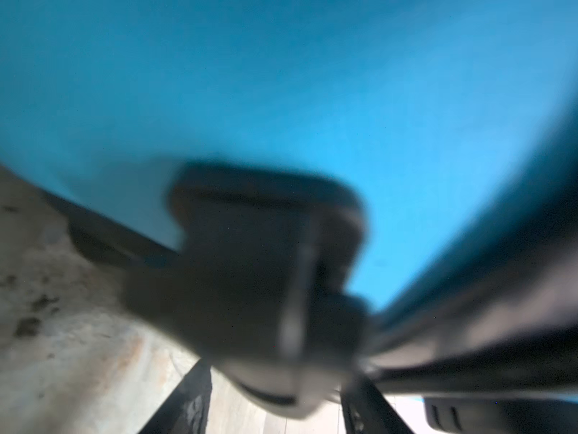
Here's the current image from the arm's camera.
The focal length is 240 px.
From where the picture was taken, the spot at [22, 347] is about 60 mm away.
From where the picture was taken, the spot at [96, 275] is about 81 mm away.
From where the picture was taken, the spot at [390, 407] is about 67 mm away.
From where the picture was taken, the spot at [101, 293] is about 83 mm away.
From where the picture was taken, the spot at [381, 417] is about 64 mm away.
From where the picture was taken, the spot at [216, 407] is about 200 mm away.
